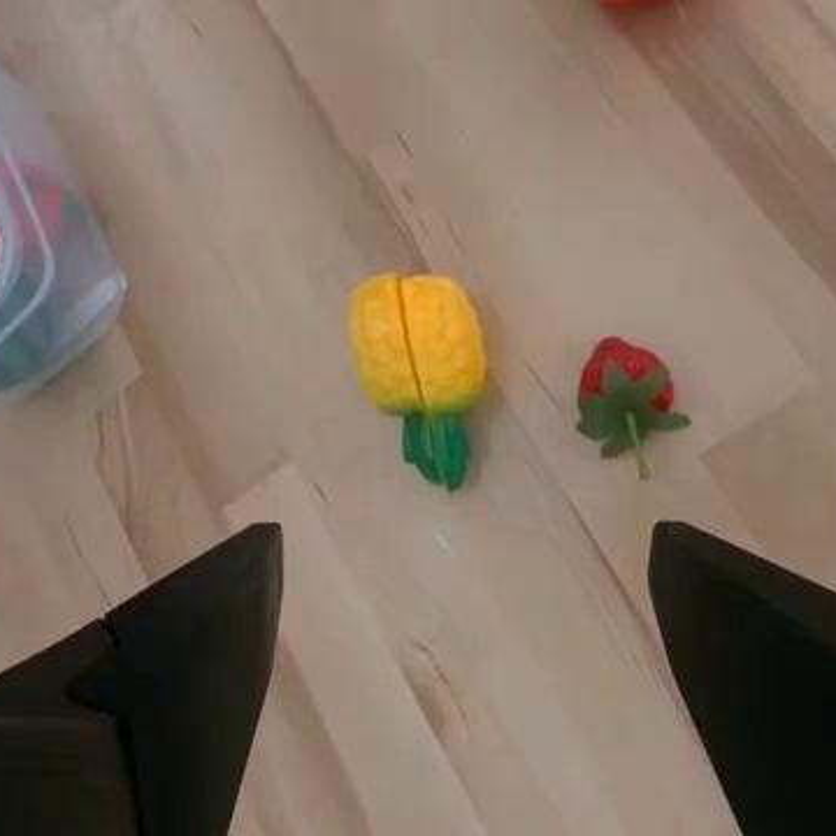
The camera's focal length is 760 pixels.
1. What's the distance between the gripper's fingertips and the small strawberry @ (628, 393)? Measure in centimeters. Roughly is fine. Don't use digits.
fifteen centimetres
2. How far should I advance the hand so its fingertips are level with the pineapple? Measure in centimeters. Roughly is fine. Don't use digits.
sixteen centimetres
